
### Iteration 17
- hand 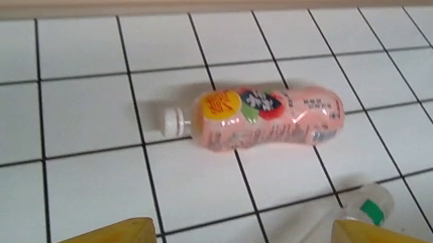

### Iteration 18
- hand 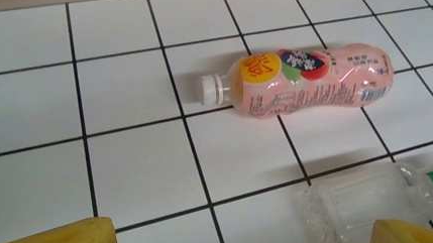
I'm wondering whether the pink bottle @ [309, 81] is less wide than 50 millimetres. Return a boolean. False
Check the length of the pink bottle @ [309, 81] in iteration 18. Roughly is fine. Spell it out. Two hundred six millimetres.
